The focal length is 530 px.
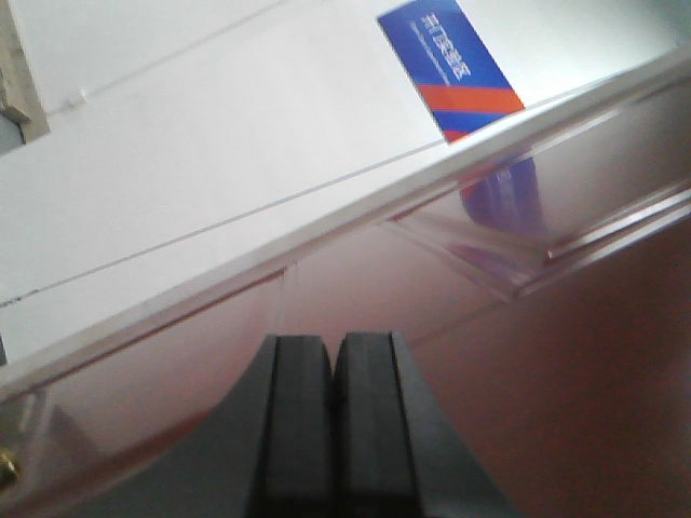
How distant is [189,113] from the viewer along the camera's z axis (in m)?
1.996

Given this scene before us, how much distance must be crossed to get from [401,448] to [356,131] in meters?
1.887

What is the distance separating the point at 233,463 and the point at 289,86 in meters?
2.036

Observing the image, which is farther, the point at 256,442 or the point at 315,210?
the point at 315,210

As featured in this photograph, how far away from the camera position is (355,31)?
2.023 meters

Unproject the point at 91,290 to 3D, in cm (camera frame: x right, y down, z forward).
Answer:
(-82.8, 18.4, 184.8)

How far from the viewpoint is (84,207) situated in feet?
6.646

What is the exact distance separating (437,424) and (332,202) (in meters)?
1.801

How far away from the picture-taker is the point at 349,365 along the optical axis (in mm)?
107

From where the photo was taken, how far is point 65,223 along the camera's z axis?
203.7 cm

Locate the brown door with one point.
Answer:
[561,356]

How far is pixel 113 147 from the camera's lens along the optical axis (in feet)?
6.489

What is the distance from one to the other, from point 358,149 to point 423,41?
0.469m

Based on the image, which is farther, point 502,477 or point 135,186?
point 135,186

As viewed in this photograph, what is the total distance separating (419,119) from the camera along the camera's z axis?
6.202 feet

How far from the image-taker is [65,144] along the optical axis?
201.8 cm

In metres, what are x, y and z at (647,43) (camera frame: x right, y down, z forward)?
(1.039, -0.642, 1.786)

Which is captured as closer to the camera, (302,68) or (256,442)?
(256,442)
